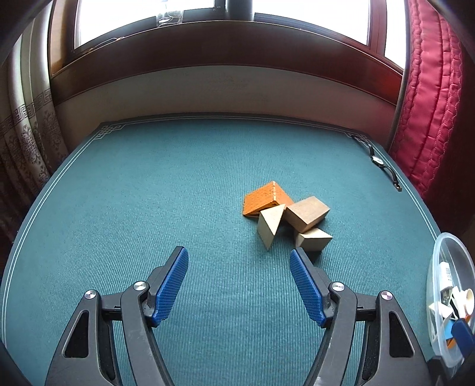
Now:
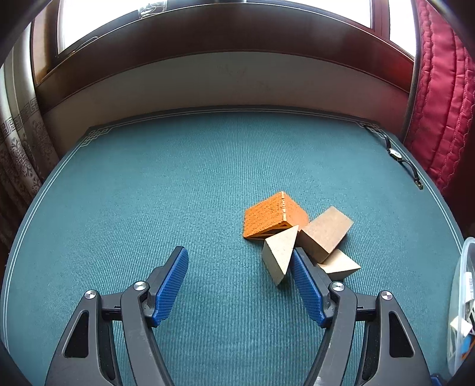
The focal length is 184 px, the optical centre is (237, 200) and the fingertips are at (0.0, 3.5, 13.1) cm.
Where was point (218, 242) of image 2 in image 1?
[223, 217]
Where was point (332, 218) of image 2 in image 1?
[312, 203]
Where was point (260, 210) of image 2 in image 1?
[257, 194]
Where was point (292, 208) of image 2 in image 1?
[281, 194]
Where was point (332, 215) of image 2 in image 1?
[312, 201]
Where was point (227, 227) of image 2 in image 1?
[231, 207]
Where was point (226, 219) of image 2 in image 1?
[230, 202]
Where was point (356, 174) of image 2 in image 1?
[338, 175]
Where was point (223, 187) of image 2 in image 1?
[226, 178]
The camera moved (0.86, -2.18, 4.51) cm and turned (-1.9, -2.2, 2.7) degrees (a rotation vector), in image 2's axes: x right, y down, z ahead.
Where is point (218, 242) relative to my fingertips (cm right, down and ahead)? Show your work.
In image 1: (223, 217)
Lens distortion: small
With the camera's turn undone = (223, 217) rotated by (1.9, 2.2, -2.7) degrees = (231, 211)
Disparity in y = 211 − 242 = -31 px
Pixels from centre = 211 − 200 = 11 px
Depth = (focal length × move down − pixels from centre × move ahead) / disparity = (184 × (-2.18) − 11 × 4.51) / (-31) = (-401.12 − 49.61) / (-31) = -450.73 / (-31) = 14.5 cm
Right of the camera = (x − centre x) × depth / focal length = (218 − 237) × 14.5 / 184 = -1.5 cm
Down from the camera = (y − centre y) × depth / focal length = (242 − 200) × 14.5 / 184 = 3.3 cm
Offset = (right, down, depth) − fingertips = (-1.5, 3.3, 14.5) − (0.0, 3.5, 13.1) = (-1.5, -0.2, 1.4) cm
Would closing now pinch that exact spot? maybe
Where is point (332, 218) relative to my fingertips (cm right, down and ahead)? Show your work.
In image 1: (312, 203)
Lens distortion: too large to triangulate
Estimated depth ≈ 13.7 cm
Right of the camera ≈ 7.8 cm
Down from the camera ≈ 1.4 cm
Offset = (right, down, depth) − fingertips = (7.8, 1.4, 13.7) − (0.0, 3.5, 13.1) = (7.8, -2.1, 0.6) cm
Would closing now pinch that exact spot? no
